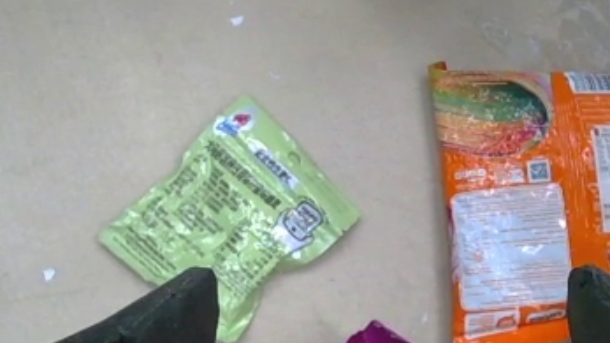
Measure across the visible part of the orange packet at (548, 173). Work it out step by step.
Real size ≈ 14.5 cm
Opposite edges: (540, 74), (564, 340)
Size in pixels = √((564 − 540)² + (340 − 74)²) = 267 px
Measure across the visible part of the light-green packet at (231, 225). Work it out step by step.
Real size ≈ 7.1 cm
Opposite edges: (177, 171), (274, 268)
Size in pixels = √((274 − 177)² + (268 − 171)²) = 137 px
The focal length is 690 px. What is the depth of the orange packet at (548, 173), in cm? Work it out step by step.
Depth = focal length × real size / size in pixels = 690 × 14.5 / 267 = 37.5 cm
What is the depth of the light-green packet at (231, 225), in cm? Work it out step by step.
Depth = focal length × real size / size in pixels = 690 × 7.1 / 137 = 35.8 cm
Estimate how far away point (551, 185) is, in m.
0.365
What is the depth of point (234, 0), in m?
0.384
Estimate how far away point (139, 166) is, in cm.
35.5
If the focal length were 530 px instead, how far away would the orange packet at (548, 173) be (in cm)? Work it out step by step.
Depth = focal length × real size / size in pixels = 530 × 14.5 / 267 = 28.8 cm
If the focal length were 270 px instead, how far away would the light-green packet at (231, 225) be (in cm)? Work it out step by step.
Depth = focal length × real size / size in pixels = 270 × 7.1 / 137 = 14.0 cm
